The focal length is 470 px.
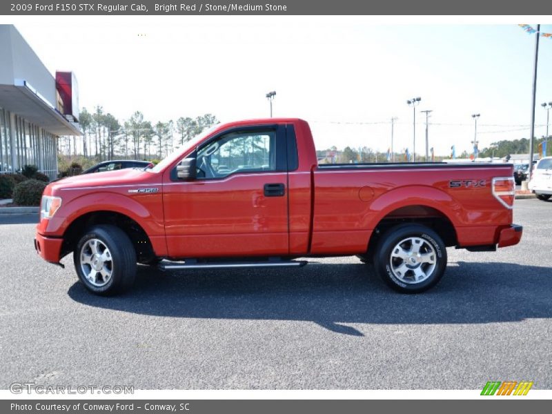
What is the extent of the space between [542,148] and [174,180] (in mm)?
35019

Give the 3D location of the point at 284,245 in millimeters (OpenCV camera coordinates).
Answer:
(101, 447, 5465)

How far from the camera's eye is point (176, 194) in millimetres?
5371

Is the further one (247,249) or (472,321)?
(247,249)

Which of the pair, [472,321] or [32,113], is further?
[32,113]

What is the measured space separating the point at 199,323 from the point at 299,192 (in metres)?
1.81

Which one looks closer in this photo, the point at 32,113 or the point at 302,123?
the point at 302,123

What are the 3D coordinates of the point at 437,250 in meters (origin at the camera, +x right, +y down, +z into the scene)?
(1.90, 0.51, 5.50)

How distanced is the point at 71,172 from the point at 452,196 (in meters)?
36.2

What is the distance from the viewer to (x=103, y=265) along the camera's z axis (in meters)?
5.47

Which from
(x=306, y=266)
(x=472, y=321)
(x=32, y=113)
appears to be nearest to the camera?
(x=472, y=321)

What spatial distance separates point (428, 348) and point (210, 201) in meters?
2.78

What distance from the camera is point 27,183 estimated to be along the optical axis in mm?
15555

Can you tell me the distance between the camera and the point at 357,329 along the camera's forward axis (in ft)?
14.6

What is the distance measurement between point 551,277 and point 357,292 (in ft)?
9.23

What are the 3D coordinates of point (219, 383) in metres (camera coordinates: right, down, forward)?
(-0.41, 1.28, 3.39)

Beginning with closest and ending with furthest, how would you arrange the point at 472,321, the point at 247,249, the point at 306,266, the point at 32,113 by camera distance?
the point at 472,321 → the point at 247,249 → the point at 306,266 → the point at 32,113

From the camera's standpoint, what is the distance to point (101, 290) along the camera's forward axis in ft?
17.8

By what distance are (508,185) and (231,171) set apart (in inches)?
129

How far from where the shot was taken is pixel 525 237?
9.43 metres

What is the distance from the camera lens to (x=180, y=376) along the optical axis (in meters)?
3.50

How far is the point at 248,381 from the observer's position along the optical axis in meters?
3.42

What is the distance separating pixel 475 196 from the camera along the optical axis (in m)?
5.54
